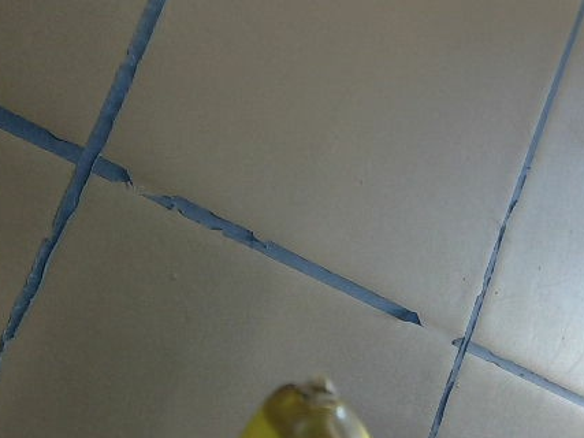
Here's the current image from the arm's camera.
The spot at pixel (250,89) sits 40.4 cm from the camera.
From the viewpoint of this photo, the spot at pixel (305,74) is 43.1 cm away.
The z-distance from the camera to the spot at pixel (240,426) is 43.5 cm.
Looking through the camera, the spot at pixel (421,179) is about 52.4 cm away.
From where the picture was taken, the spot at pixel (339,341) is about 48.6 cm away.
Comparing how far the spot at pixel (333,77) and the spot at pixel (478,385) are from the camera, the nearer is the spot at pixel (333,77).
